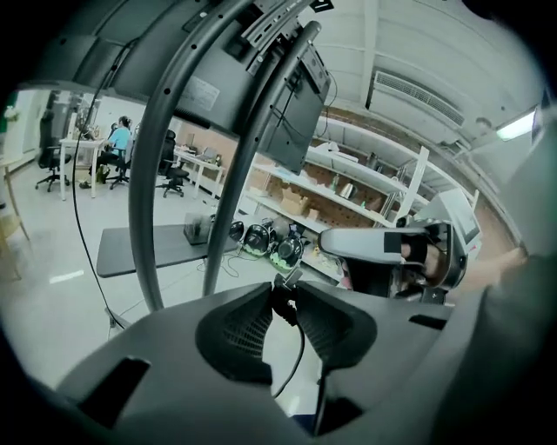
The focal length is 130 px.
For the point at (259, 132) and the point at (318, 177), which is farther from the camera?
The more distant is the point at (318, 177).
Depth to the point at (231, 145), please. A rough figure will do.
2.7m from the camera.
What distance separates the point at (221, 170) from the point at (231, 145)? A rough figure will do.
0.6m or so.
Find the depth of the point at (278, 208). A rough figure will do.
Looks like 1.7m.
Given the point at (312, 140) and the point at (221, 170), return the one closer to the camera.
The point at (312, 140) is nearer the lens.
